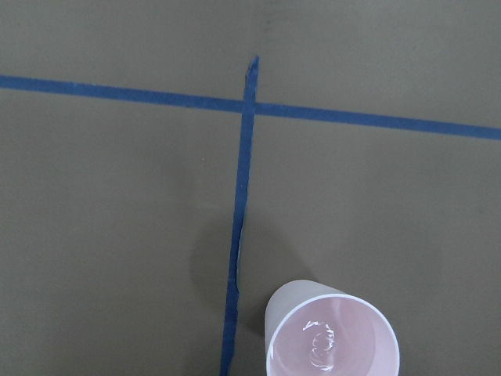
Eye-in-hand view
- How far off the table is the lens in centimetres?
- 28.6 cm
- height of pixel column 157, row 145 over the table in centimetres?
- 0.0 cm
